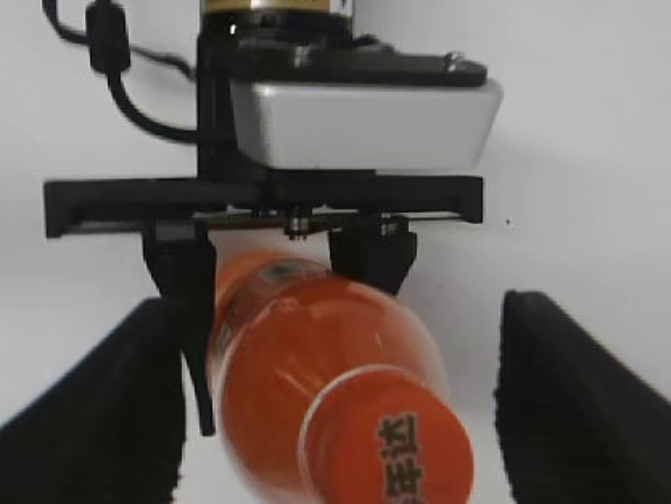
### What's the camera depth reading for the cap located at (391, 459) in cm? No need to be exact.
Approx. 15 cm.

### What's the camera depth reading for the spot at (135, 414) in cm? No need to be exact.
Approx. 10 cm.

### What's the camera depth reading for the spot at (84, 454) in cm? No need to be exact.
Approx. 8 cm.

